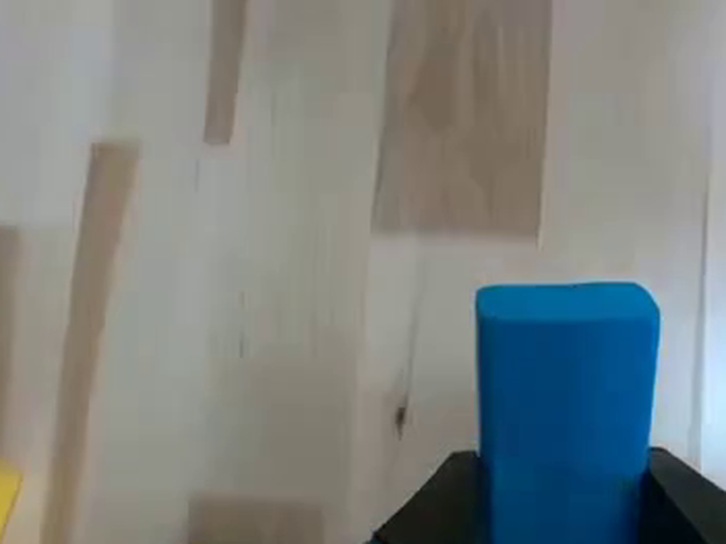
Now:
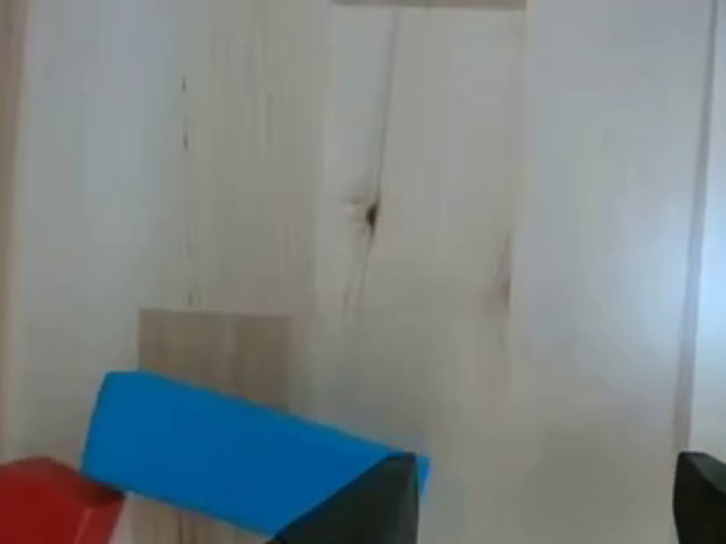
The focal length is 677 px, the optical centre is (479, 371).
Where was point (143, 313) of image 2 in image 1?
[194, 499]
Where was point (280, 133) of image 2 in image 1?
[323, 343]
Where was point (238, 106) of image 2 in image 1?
[288, 320]
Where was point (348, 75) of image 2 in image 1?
[383, 295]
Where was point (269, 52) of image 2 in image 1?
[317, 275]
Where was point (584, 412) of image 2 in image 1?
out of view
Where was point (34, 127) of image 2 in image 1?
[114, 334]
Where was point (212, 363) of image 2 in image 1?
out of view
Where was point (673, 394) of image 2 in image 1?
out of view
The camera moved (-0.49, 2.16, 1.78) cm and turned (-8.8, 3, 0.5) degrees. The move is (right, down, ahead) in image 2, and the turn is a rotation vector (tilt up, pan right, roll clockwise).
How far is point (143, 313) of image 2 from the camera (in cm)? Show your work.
Same point in image 1: (194, 499)
Lens distortion: small
With the camera's turn undone = (194, 499) rotated by (8.8, -3, -0.5) degrees = (157, 398)
Disparity in y = 398 - 313 = 85 px
Pixels from centre = 398 - 371 = 27 px
Depth = (focal length · move down - pixels from centre · move ahead) / disparity = (677 · 2.16 - 27 · 1.78) / 85 = (1462.32 - 48.06) / 85 = 1414.26 / 85 = 16.6 cm
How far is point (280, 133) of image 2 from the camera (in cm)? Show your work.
Same point in image 1: (323, 343)
Lens distortion: small
With the camera's turn undone = (323, 343) rotated by (8.8, -3, -0.5) degrees = (281, 238)
Disparity in y = 238 - 133 = 105 px
Pixels from centre = 238 - 371 = -133 px
Depth = (focal length · move down - pixels from centre · move ahead) / disparity = (677 · 2.16 - (-133) · 1.78) / 105 = (1462.32 - (-236.74)) / 105 = 1699.06 / 105 = 16.2 cm
